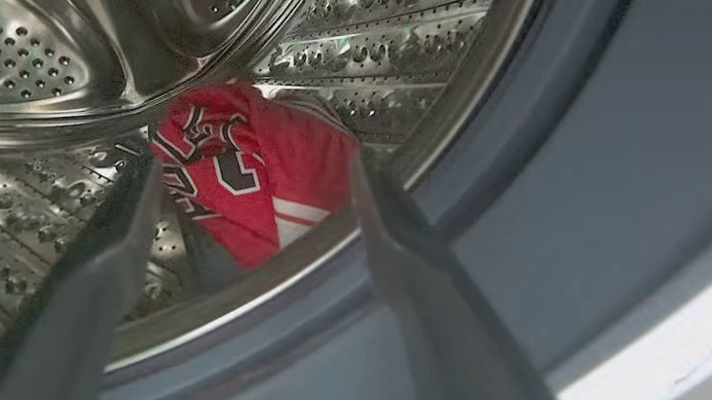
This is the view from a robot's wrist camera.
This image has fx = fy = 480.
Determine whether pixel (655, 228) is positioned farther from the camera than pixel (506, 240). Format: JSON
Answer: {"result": false}
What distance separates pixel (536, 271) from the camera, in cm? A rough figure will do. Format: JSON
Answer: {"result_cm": 18}
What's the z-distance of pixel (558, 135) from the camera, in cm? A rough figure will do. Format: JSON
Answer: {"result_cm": 17}
